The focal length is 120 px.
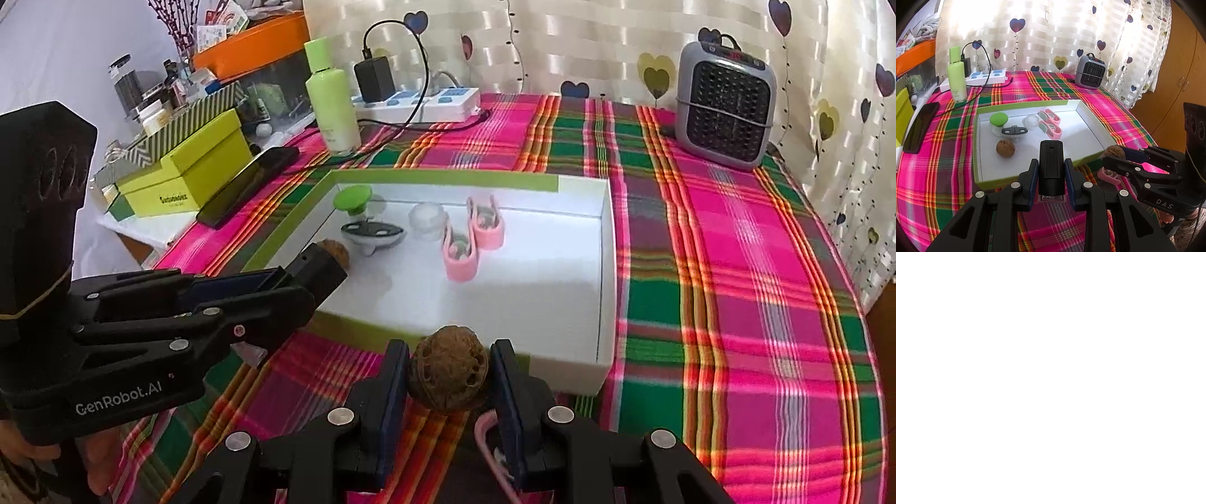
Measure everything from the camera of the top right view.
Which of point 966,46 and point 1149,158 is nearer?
point 1149,158

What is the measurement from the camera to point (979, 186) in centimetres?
11.8

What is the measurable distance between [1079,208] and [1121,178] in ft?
0.587

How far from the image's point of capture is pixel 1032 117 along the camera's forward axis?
0.228m

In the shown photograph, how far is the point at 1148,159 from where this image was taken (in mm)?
125

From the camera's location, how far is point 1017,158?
18.5 centimetres

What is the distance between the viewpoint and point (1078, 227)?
0.409ft

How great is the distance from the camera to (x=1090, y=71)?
1.278ft

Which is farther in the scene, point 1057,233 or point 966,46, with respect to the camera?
point 966,46

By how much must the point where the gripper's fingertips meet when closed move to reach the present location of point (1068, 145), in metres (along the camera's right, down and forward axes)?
(0.033, -0.009, 0.094)

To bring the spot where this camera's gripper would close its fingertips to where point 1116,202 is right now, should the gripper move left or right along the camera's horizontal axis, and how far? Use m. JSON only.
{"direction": "right", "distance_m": 0.044}

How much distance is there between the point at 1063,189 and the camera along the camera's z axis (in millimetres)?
103

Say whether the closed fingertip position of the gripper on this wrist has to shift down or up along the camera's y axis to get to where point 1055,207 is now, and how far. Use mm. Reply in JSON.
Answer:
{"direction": "down", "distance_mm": 71}

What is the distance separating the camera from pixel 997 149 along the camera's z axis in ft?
0.539

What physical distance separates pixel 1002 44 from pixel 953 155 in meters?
0.451

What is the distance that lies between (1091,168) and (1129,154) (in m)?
0.076

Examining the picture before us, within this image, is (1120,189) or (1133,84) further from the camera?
(1133,84)

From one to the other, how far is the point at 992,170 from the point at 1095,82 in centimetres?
45.2

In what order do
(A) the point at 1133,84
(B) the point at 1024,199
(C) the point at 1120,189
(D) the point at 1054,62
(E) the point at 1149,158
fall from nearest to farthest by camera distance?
(B) the point at 1024,199 → (E) the point at 1149,158 → (C) the point at 1120,189 → (D) the point at 1054,62 → (A) the point at 1133,84

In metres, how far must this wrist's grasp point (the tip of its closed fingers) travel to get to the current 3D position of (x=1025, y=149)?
0.081

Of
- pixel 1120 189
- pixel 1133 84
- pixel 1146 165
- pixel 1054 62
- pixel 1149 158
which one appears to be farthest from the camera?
pixel 1133 84

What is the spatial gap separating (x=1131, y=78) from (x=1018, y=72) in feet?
2.688

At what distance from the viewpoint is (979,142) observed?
0.185 meters

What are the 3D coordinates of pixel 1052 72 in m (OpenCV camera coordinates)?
(0.008, -0.275, 0.505)

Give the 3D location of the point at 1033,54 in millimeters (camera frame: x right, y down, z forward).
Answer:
(-78, -336, 439)

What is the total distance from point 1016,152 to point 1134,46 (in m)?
0.984

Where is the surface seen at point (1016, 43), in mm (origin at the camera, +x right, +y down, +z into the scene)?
(-142, -363, 373)
